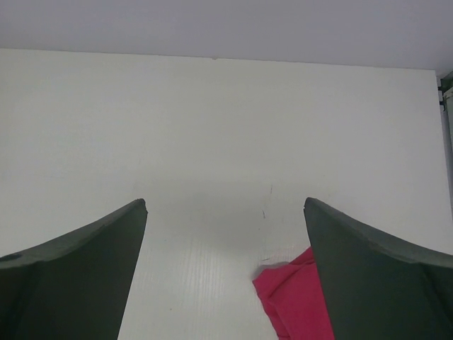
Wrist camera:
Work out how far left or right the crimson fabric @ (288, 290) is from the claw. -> right by 84 mm
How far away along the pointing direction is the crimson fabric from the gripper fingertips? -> approx. 34 mm
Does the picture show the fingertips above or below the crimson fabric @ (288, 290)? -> above
